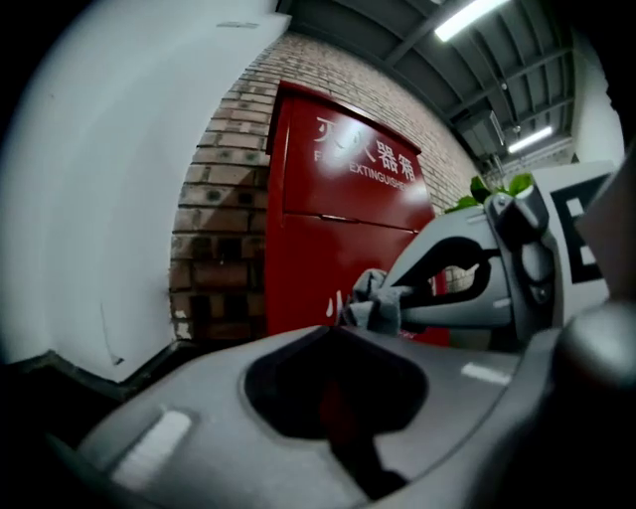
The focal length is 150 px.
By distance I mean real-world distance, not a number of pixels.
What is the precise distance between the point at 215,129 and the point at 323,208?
446 mm

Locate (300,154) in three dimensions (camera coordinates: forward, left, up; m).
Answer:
(0.162, 0.029, 0.119)

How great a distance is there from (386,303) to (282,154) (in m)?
0.18

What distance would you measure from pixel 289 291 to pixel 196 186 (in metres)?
0.35

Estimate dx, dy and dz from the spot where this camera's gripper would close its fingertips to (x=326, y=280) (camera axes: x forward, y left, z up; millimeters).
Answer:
(41, 6, 24)

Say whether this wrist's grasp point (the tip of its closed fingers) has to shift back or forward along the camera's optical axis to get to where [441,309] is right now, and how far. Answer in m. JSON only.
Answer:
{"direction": "back", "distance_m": 0.022}

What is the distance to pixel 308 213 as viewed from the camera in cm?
15.5

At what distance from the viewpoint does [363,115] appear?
0.22m

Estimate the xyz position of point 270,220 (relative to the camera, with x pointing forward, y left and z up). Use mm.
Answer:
(137, 51, 31)

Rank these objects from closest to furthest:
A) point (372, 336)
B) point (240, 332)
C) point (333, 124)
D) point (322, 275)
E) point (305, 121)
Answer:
point (372, 336)
point (322, 275)
point (305, 121)
point (333, 124)
point (240, 332)

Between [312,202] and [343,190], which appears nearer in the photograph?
[312,202]

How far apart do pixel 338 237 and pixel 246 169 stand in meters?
0.32

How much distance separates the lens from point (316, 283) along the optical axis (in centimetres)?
14.6

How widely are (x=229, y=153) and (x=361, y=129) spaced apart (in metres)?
0.33

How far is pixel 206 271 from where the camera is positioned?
26.0 cm

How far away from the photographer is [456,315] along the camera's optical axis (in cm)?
8.0

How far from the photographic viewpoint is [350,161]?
0.19m

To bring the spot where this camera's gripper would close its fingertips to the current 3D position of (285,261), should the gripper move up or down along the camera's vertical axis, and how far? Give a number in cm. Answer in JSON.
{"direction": "up", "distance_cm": 4.4}

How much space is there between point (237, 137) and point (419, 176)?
47.9 centimetres

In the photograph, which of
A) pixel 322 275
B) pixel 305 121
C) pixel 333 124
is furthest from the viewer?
pixel 333 124

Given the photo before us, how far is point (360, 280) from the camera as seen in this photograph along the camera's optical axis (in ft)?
0.47

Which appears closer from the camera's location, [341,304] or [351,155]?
[341,304]

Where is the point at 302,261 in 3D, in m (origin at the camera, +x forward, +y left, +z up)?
(0.144, 0.021, -0.009)

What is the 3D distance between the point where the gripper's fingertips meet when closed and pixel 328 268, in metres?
0.06

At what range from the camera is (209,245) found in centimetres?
26.9

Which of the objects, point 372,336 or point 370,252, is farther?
point 370,252

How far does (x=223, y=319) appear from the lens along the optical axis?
258 mm
